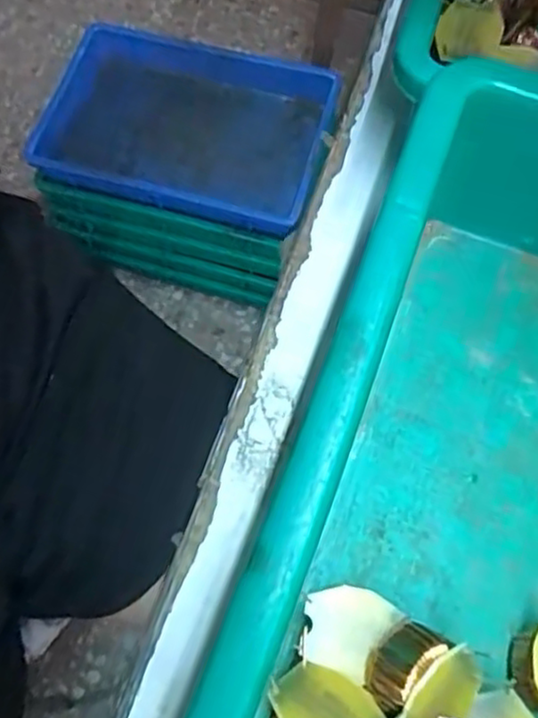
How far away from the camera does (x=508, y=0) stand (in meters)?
0.270

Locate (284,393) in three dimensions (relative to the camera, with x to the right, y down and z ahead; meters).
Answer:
(0.006, 0.012, 0.257)

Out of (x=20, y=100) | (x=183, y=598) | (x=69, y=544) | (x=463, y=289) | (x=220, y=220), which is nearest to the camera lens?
(x=183, y=598)

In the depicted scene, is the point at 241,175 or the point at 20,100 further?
the point at 20,100

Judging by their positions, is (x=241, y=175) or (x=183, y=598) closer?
(x=183, y=598)

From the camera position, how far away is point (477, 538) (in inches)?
9.41

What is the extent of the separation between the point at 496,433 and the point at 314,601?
0.094 metres

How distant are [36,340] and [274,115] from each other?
0.647 m

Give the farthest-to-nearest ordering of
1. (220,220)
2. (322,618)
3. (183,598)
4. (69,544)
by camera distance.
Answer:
(220,220)
(69,544)
(183,598)
(322,618)

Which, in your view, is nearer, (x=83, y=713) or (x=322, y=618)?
(x=322, y=618)

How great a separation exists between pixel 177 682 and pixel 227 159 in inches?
31.44

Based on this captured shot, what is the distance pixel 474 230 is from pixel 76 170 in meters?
0.689

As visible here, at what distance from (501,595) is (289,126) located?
794 millimetres

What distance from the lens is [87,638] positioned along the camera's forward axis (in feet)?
2.933

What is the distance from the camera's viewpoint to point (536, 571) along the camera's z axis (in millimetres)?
237

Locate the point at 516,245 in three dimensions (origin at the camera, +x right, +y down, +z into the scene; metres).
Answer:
(0.103, -0.048, 0.278)

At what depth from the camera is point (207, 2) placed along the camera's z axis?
4.323 feet

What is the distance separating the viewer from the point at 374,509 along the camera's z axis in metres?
0.240

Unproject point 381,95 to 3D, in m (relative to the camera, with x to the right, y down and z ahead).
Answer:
(0.054, -0.126, 0.312)

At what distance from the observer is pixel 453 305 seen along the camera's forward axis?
10.52 inches

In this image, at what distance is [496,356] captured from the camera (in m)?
0.263

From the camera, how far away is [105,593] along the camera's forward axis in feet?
1.304

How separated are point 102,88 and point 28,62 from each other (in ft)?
1.456
